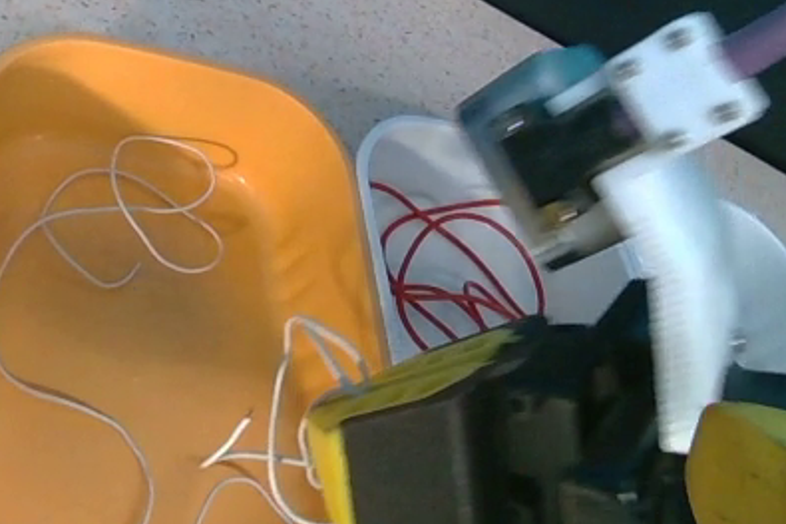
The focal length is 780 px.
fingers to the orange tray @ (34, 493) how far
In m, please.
0.221
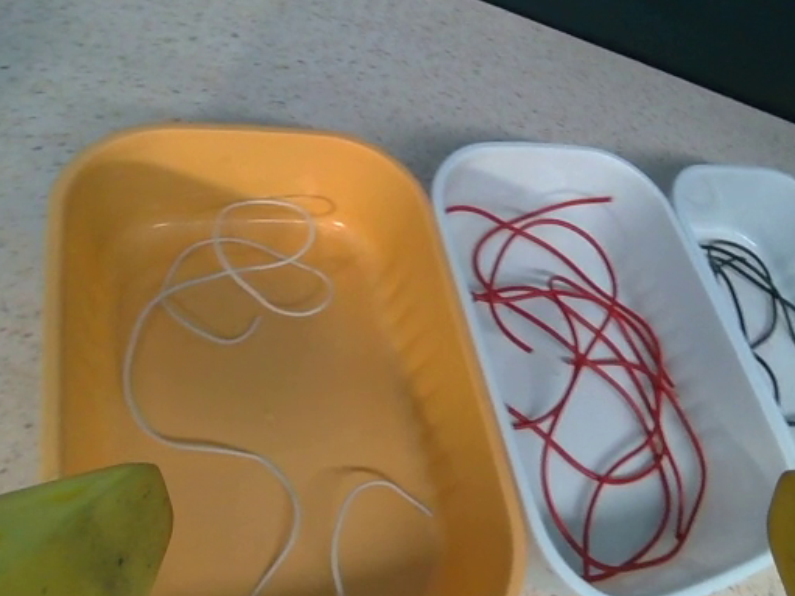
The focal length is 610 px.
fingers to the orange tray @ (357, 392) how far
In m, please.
0.221
